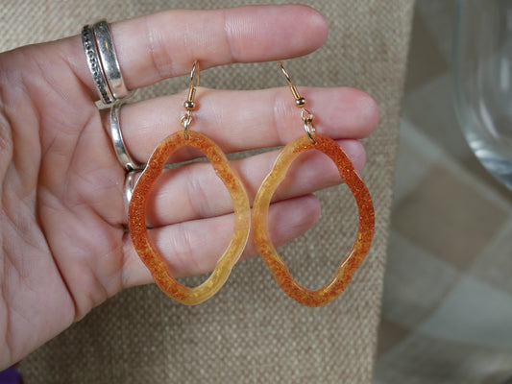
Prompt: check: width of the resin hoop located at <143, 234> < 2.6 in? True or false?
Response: True.

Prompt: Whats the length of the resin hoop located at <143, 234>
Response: About 2 in.

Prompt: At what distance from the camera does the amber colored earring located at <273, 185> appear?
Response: About 9 in.

